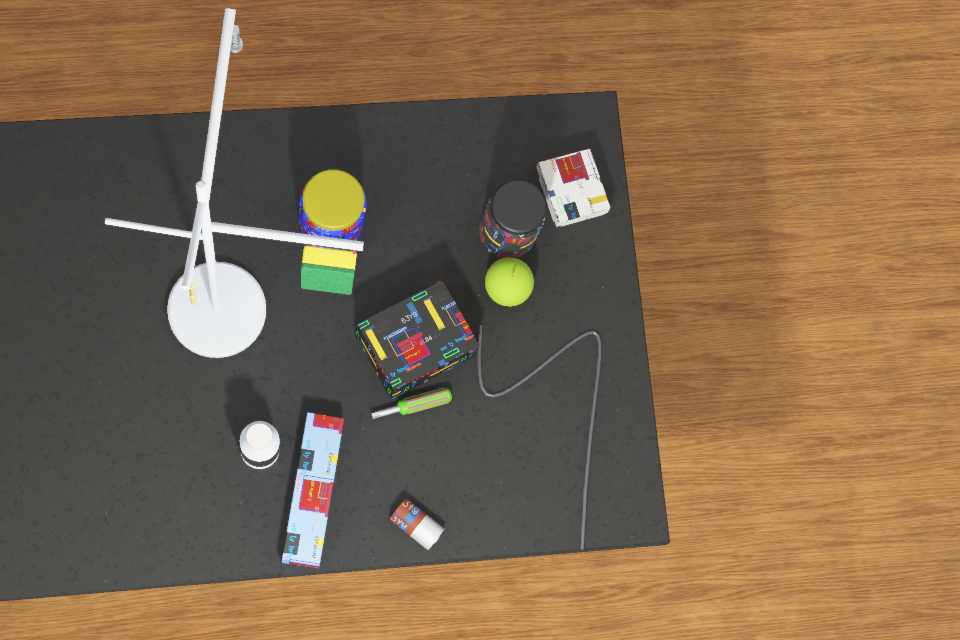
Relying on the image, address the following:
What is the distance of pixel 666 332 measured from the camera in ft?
9.650

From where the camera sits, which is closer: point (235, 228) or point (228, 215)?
point (235, 228)

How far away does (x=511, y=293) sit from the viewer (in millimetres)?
2249

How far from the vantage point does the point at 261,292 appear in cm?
225.3

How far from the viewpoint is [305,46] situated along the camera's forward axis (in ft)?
9.812

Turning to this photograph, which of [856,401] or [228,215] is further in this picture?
[856,401]

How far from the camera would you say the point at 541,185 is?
92.07 inches

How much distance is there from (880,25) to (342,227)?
1.322m

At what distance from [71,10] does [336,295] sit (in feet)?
3.181

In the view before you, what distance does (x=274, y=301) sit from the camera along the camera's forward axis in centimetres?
226.5

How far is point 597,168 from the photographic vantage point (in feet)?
7.728

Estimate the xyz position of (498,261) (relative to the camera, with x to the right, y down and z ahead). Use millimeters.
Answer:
(23, -74, 2265)

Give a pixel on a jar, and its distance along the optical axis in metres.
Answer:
(513, 219), 2.202 metres

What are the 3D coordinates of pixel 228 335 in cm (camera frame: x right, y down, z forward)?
(-31.3, 1.9, 223.4)

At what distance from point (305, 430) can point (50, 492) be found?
1.040 feet

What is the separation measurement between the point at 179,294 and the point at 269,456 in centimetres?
24.8

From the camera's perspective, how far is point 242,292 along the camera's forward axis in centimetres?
224.9

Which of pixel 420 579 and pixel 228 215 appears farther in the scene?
pixel 420 579
